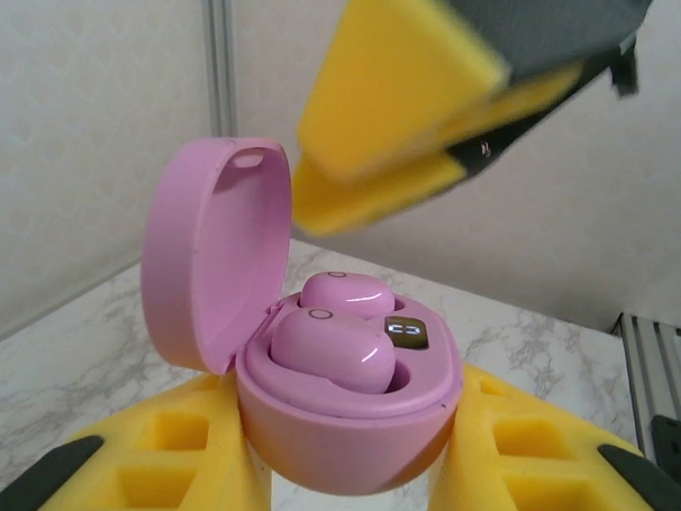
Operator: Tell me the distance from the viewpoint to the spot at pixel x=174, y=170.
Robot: 60 millimeters
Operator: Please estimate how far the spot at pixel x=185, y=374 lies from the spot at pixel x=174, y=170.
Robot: 487 millimeters
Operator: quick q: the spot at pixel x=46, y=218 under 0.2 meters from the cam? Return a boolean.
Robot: False
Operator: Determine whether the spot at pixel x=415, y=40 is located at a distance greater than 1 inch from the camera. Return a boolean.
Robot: True
